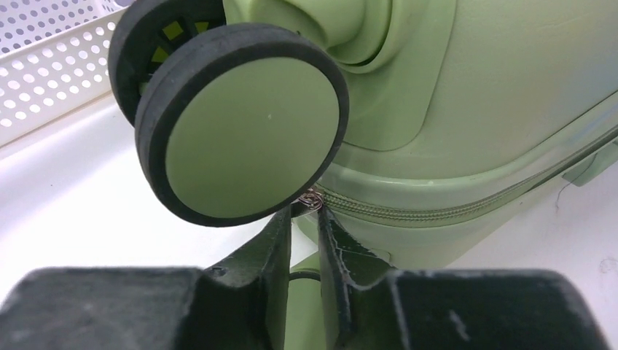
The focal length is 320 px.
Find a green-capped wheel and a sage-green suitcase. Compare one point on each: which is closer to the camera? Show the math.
Green-capped wheel: pixel (241, 117), depth ≈ 7.1 cm
Sage-green suitcase: pixel (432, 105), depth ≈ 10.2 cm
Depths: 7.1 < 10.2
Closer to the camera: green-capped wheel
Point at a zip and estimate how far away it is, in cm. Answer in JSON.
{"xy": [408, 218], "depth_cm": 13.5}
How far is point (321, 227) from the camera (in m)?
0.119
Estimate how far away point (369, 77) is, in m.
0.101
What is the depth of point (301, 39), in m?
0.070
